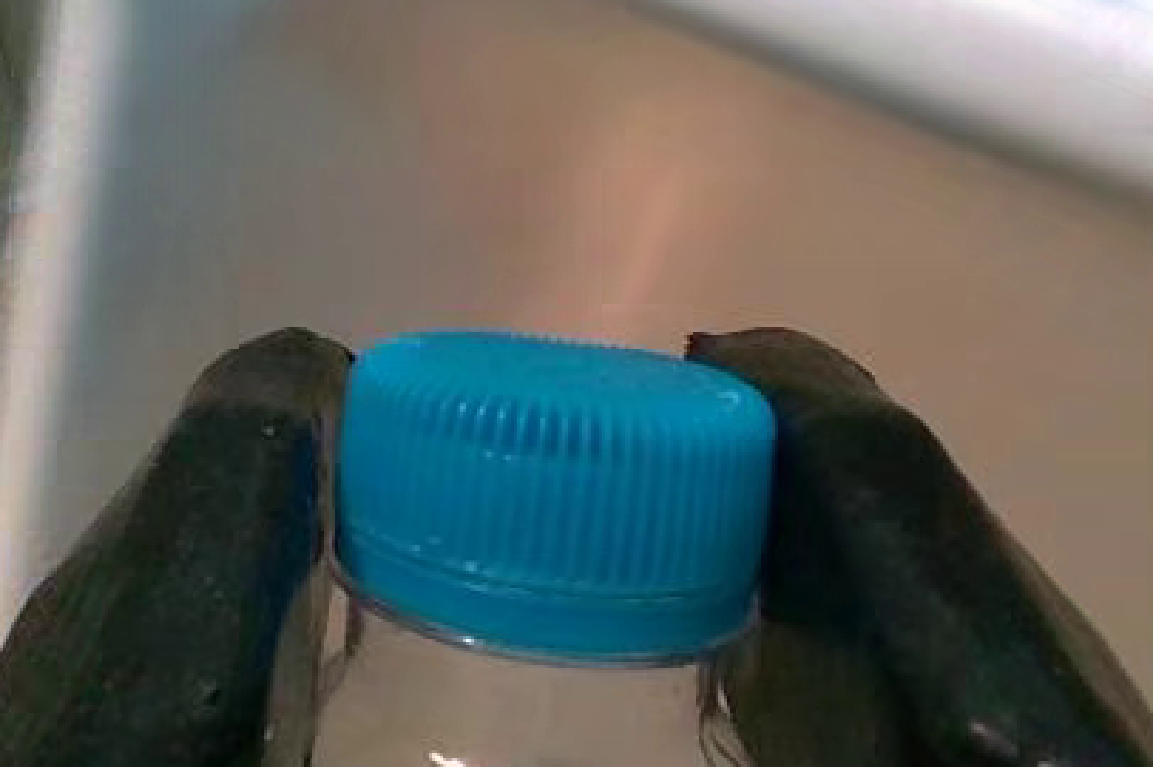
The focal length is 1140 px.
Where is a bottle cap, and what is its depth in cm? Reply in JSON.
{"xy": [555, 490], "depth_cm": 7.2}
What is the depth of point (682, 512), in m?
0.073
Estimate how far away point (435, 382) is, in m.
0.078
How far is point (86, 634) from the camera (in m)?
0.062
